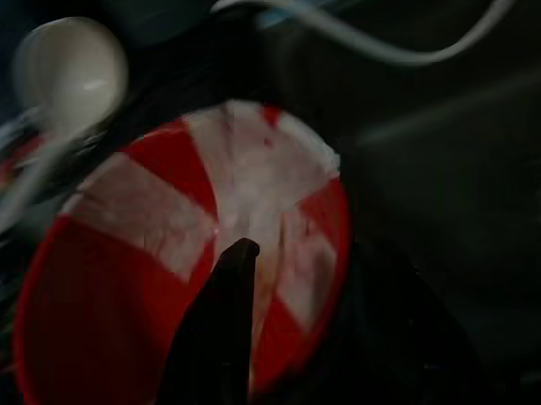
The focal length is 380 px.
Q1. Would you say the point at (190,188) or the point at (75,76) is farther from the camera?
A1. The point at (75,76).

Q2. What's the depth to the point at (204,79)? Answer in centimeters. A rough figure will do.
A2. Approx. 31 cm.

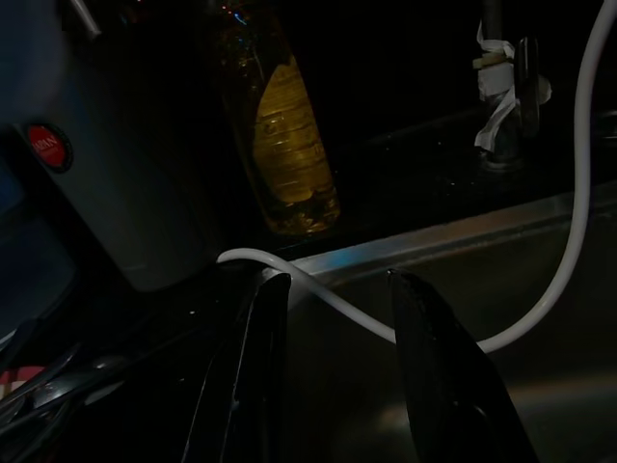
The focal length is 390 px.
Q3. Would you say the point at (511,214) or the point at (405,131) is farther from the camera?
A3. The point at (405,131).

Q4. What's the depth to the point at (349,381)? Answer in centimeters. A rough figure will do.
A4. Approx. 36 cm.

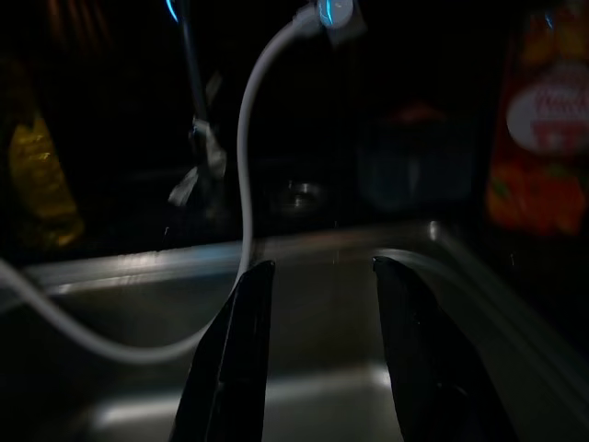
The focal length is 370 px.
Q5. Would you say the point at (382,285) or the point at (519,62) is farther from the camera?
A5. The point at (519,62).

Q6. What's the depth to the point at (546,213)? Answer in centimeters. A rough figure will do.
A6. Approx. 33 cm.

